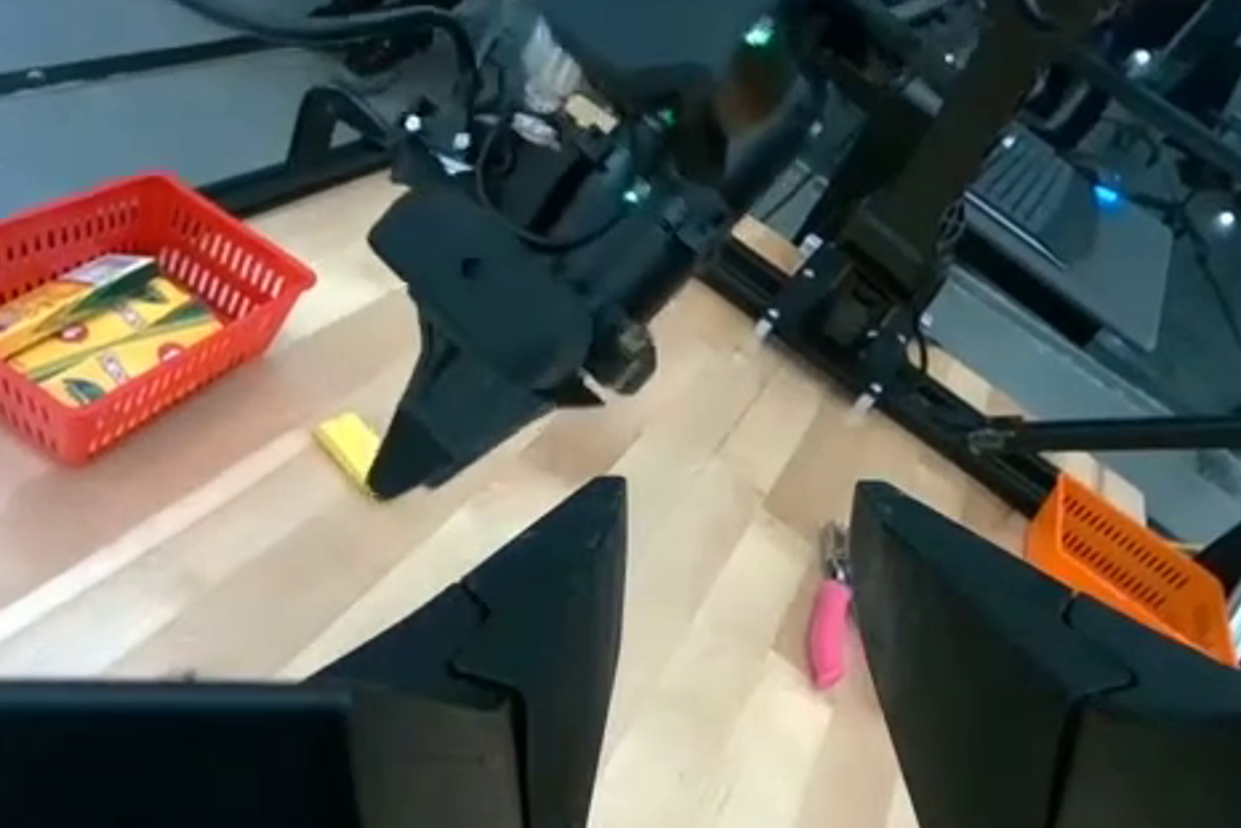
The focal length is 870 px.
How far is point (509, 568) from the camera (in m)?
0.078
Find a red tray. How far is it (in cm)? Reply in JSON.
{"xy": [195, 368], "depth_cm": 42.3}
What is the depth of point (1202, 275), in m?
3.438
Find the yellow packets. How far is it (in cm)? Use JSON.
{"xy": [70, 315], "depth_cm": 41.4}
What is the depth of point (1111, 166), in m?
3.470
